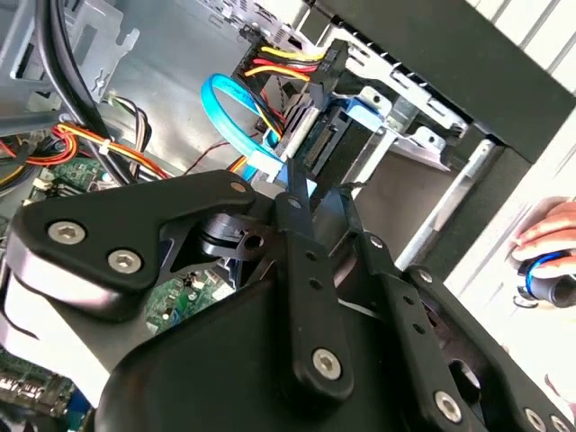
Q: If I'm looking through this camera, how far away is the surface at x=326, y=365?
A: The camera is 64 millimeters from the surface at x=326, y=365.
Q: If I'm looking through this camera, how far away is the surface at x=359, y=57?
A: The camera is 154 millimeters from the surface at x=359, y=57.
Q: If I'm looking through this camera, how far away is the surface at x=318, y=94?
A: The camera is 143 millimeters from the surface at x=318, y=94.
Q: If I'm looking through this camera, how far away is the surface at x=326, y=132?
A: The camera is 180 millimeters from the surface at x=326, y=132.
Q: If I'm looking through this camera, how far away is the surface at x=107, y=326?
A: The camera is 67 millimeters from the surface at x=107, y=326.
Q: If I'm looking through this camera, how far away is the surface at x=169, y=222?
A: The camera is 84 millimeters from the surface at x=169, y=222.
